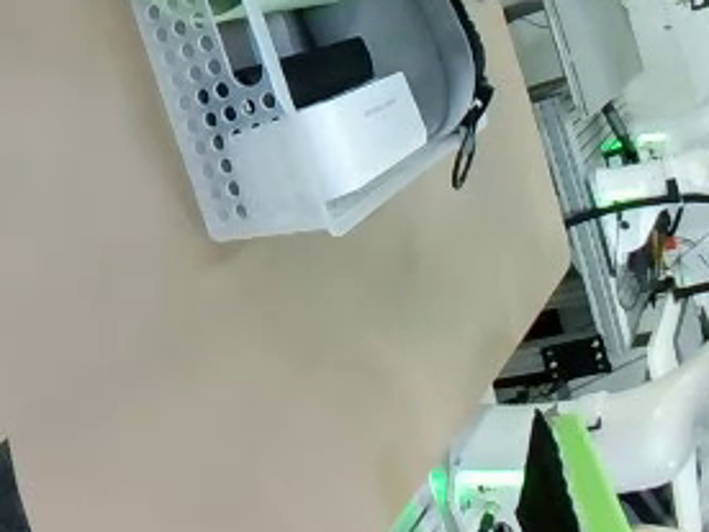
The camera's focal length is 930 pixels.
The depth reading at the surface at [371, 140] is 496 millimetres.
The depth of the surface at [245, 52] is 423 millimetres.
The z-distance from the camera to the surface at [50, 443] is 351 millimetres.
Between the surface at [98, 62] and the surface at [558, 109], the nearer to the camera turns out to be the surface at [98, 62].
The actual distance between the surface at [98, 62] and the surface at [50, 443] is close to 180 millimetres.
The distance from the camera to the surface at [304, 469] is 513 millimetres.
